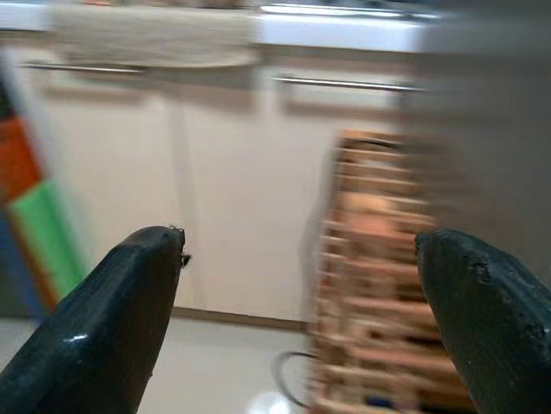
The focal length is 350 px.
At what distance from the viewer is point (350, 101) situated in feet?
1.820

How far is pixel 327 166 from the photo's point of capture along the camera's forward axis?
625mm

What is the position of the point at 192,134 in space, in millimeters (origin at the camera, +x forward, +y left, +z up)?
(630, 148, 121)

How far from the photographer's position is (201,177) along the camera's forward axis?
67.6 cm

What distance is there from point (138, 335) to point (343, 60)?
53.1 cm

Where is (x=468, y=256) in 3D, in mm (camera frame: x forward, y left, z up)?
(76, -43, -12)

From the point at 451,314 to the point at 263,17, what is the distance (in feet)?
1.715

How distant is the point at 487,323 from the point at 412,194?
370 mm

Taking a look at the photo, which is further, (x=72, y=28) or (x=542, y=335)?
(x=72, y=28)

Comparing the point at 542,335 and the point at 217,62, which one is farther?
the point at 217,62

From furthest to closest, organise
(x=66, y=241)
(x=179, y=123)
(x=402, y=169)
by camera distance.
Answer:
(x=66, y=241) > (x=179, y=123) > (x=402, y=169)

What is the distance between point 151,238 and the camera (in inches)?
3.33

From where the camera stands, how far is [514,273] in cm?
6.8

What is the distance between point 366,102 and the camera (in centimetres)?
55.2

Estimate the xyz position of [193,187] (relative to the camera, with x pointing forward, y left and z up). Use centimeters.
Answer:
(69.2, 16.0, 2.9)

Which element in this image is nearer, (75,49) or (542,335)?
(542,335)

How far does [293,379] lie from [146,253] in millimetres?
862

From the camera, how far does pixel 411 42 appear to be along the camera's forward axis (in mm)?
491

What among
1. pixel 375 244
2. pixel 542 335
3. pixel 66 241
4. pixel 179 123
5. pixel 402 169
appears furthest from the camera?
pixel 66 241

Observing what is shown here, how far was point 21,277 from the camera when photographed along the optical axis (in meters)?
0.806

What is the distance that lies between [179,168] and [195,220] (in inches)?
4.85

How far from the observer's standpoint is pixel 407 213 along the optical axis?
38.5cm

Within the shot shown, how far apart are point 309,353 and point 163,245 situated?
2.906ft
